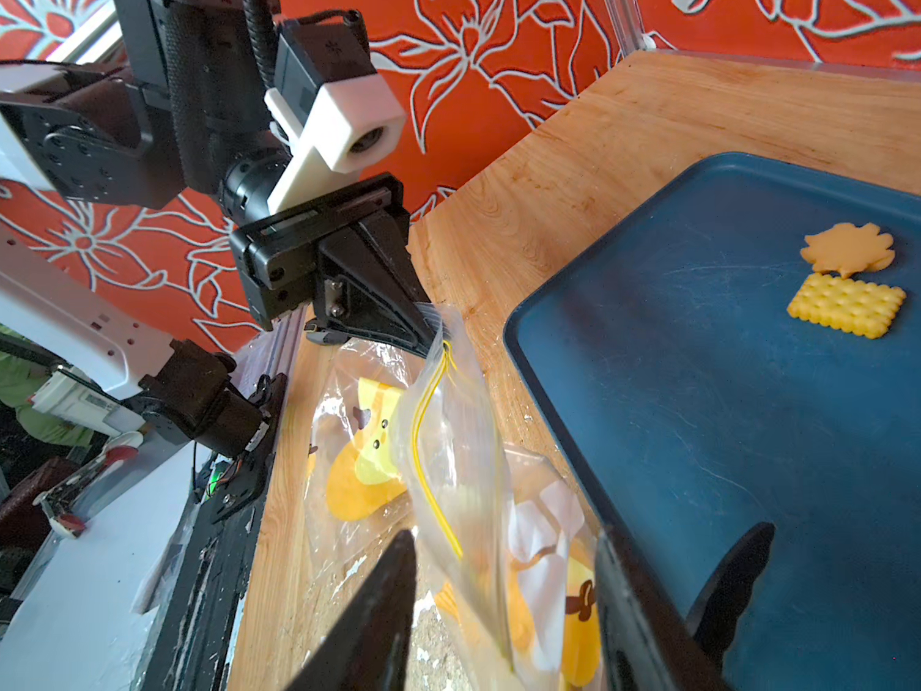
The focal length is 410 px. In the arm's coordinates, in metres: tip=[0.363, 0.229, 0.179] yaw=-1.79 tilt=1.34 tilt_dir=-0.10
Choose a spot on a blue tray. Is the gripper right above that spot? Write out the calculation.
Blue tray: pixel (908, 452)
Spot straight below the gripper: (673, 683)
Gap right in the picture: about 0.131 m
Gap up in the picture: about 0.068 m
Picture right, in the arm's axes = (cos(yaw), sin(yaw)) = (cos(-1.79), sin(-1.79)) = (-0.217, -0.976)
Picture up, in the arm's axes = (-sin(yaw), cos(yaw)) = (0.976, -0.217)
Move = gap right * picture right + gap up * picture up = 0.131 * (-0.217, -0.976) + 0.068 * (0.976, -0.217) = (0.038, -0.143) m
Goal = tip + move = (0.363, 0.229) + (0.038, -0.143) = (0.401, 0.086) m
Length of the move = sqrt(0.038^2 + (-0.143)^2) = 0.148 m
Lined up (within 0.02 m)? 0.148 >= 0.02, so no
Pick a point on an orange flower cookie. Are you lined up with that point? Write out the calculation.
Orange flower cookie: pixel (847, 249)
Spot straight below the gripper: (673, 683)
Gap right in the picture: about 0.167 m
Gap up in the picture: about 0.182 m
Picture right, in the arm's axes = (cos(yaw), sin(yaw)) = (cos(-1.79), sin(-1.79)) = (-0.217, -0.976)
Picture up, in the arm's axes = (-sin(yaw), cos(yaw)) = (0.976, -0.217)
Move = gap right * picture right + gap up * picture up = 0.167 * (-0.217, -0.976) + 0.182 * (0.976, -0.217) = (0.141, -0.202) m
Goal = tip + move = (0.363, 0.229) + (0.141, -0.202) = (0.504, 0.027) m
Length of the move = sqrt(0.141^2 + (-0.202)^2) = 0.246 m
Lined up (within 0.02 m)? 0.246 >= 0.02, so no
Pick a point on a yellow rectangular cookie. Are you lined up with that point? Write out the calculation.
Yellow rectangular cookie: pixel (847, 304)
Spot straight below the gripper: (673, 683)
Gap right in the picture: about 0.149 m
Gap up in the picture: about 0.148 m
Picture right, in the arm's axes = (cos(yaw), sin(yaw)) = (cos(-1.79), sin(-1.79)) = (-0.217, -0.976)
Picture up, in the arm's axes = (-sin(yaw), cos(yaw)) = (0.976, -0.217)
Move = gap right * picture right + gap up * picture up = 0.149 * (-0.217, -0.976) + 0.148 * (0.976, -0.217) = (0.112, -0.178) m
Goal = tip + move = (0.363, 0.229) + (0.112, -0.178) = (0.475, 0.051) m
Length of the move = sqrt(0.112^2 + (-0.178)^2) = 0.210 m
Lined up (within 0.02 m)? 0.210 >= 0.02, so no
